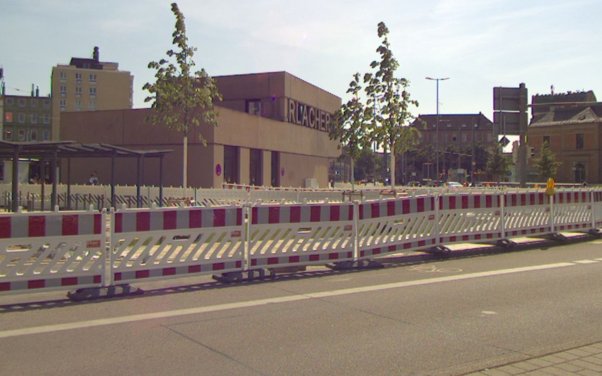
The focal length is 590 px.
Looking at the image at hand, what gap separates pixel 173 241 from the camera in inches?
516

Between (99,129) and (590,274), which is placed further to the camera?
(99,129)

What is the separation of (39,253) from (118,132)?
1807cm

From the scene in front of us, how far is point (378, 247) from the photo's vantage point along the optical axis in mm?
10621

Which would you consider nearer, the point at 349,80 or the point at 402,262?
the point at 402,262

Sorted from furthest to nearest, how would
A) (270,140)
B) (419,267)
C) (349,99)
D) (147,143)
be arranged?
(270,140) → (147,143) → (349,99) → (419,267)

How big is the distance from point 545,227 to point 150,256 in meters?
9.22

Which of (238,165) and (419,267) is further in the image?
(238,165)

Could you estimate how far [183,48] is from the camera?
49.3 ft

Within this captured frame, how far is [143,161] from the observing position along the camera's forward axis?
27.8 meters

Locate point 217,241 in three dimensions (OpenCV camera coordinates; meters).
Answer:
(-1.82, 1.11, 12.71)

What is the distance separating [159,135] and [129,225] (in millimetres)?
20574

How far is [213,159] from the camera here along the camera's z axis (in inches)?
1055

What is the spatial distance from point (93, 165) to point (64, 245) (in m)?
18.5

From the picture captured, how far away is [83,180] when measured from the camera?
81.9 ft

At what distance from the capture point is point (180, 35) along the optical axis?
1501 centimetres

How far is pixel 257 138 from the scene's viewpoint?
3179cm

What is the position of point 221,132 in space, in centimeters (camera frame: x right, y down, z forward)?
(-380, -255, 2776)

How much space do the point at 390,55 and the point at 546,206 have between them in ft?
20.5

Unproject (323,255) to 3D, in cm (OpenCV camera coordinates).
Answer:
(35, 106, 997)

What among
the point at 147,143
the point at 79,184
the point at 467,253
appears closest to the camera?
the point at 467,253

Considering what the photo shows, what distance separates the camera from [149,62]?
14978 mm

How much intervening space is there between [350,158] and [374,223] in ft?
21.8
